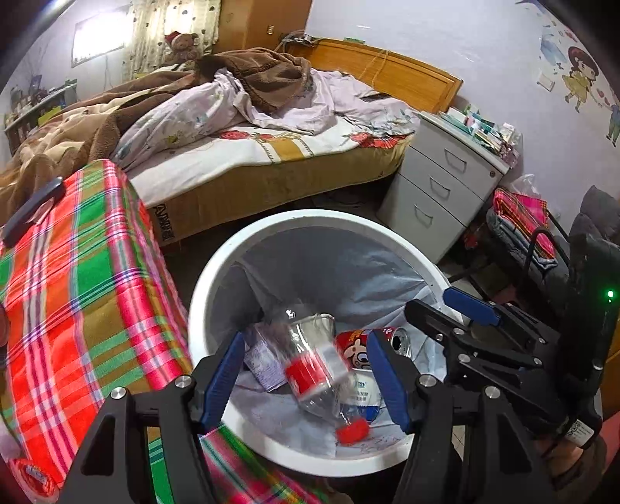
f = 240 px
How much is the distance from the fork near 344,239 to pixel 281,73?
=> The camera can't see the fork from here.
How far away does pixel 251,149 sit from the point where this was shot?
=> It's 536 millimeters away.
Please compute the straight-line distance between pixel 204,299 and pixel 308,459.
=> Approximately 129 millimeters.
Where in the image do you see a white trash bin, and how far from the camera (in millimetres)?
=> 217,279, 176 millimeters
